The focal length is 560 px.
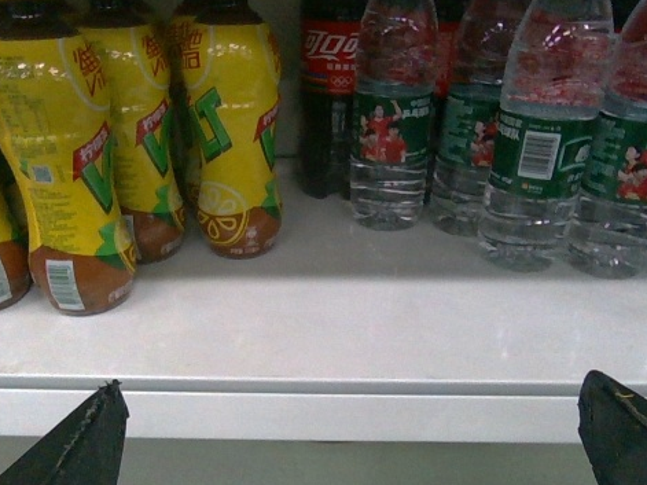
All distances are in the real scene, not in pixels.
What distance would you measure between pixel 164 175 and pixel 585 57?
0.291 m

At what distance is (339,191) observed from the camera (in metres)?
0.546

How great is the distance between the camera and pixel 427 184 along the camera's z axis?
1.658ft

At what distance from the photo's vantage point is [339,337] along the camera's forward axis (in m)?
0.351

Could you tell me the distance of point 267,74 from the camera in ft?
1.248

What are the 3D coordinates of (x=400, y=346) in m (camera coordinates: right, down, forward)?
(0.047, 0.065, 0.344)

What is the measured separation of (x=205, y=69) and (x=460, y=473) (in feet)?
1.506

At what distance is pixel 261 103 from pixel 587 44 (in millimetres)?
210

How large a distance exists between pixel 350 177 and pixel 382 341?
185mm

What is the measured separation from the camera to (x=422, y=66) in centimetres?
43.1

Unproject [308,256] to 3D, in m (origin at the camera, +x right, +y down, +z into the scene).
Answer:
(-0.013, 0.012, 0.445)

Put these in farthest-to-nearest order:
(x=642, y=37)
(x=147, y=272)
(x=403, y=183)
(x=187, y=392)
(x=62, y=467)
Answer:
(x=403, y=183) → (x=147, y=272) → (x=642, y=37) → (x=187, y=392) → (x=62, y=467)

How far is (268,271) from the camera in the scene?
422 millimetres

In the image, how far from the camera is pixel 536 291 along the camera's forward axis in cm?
40.4

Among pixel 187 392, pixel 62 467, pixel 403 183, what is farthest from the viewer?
pixel 403 183

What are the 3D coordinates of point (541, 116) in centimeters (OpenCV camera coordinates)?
(14.3, -8.3, 37.7)

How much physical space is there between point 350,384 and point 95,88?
0.222 metres

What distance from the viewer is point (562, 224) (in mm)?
413

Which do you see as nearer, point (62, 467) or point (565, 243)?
point (62, 467)

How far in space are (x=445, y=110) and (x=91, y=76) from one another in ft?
0.894

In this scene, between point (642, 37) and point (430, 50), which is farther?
point (430, 50)

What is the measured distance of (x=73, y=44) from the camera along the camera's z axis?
0.300 metres

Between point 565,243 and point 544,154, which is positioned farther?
point 565,243
